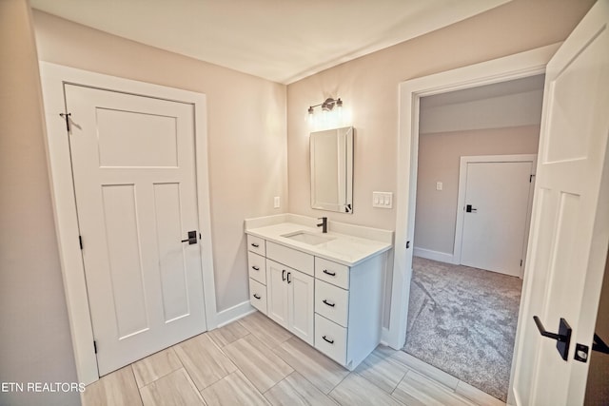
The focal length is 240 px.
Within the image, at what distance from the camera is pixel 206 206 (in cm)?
216

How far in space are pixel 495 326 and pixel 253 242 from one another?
2481 millimetres

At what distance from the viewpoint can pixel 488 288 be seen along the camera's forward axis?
313 cm

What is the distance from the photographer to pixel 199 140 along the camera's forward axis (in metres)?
2.06

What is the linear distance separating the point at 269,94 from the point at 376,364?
2.65 metres

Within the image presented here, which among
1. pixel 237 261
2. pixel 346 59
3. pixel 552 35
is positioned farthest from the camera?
pixel 237 261

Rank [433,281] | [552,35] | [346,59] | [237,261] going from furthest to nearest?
[433,281]
[237,261]
[346,59]
[552,35]

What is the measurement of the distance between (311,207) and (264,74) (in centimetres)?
142

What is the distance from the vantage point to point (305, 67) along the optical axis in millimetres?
2266

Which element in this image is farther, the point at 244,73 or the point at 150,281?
the point at 244,73

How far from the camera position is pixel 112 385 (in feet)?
5.55

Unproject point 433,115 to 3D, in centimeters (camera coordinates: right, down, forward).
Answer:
(205, -139, 386)

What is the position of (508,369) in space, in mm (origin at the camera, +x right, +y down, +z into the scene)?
(1519, 1239, 1807)

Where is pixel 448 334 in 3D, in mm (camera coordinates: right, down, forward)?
(1327, 1208, 2234)

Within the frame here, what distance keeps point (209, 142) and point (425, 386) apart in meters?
2.52

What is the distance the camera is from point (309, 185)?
2590 mm

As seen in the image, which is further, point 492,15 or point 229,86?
point 229,86

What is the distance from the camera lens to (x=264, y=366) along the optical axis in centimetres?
186

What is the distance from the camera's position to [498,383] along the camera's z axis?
1.69 metres

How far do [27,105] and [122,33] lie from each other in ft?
3.85

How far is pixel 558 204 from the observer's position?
3.39 ft

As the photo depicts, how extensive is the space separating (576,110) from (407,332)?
80.7 inches

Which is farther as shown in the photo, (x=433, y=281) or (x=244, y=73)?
(x=433, y=281)
